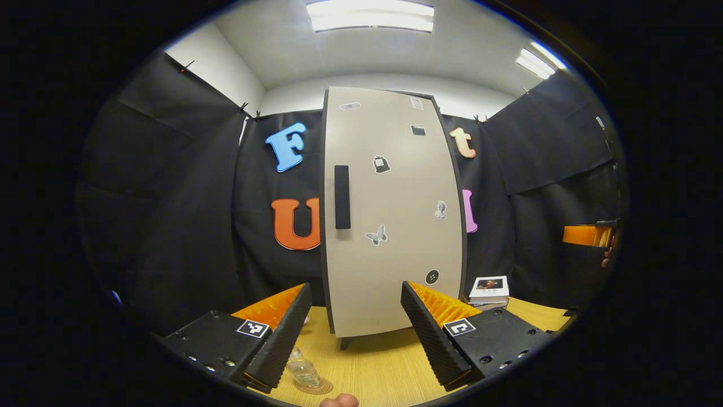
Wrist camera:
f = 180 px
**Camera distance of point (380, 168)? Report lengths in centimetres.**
37.6cm

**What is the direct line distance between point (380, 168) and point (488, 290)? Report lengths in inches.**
24.7in

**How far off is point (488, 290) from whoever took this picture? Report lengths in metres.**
0.468m

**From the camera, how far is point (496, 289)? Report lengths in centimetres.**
45.1cm

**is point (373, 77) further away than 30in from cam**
yes

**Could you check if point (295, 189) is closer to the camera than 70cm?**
no

